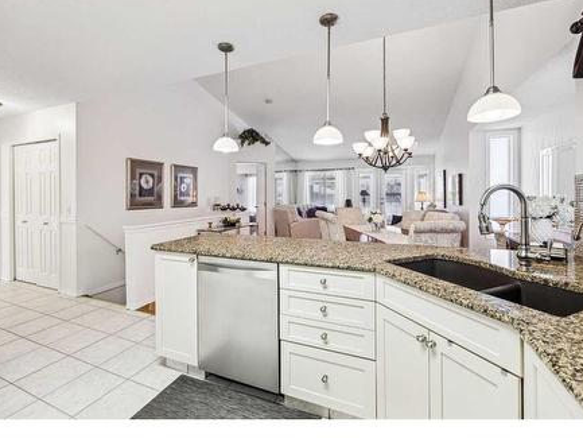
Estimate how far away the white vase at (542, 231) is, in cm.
169.4
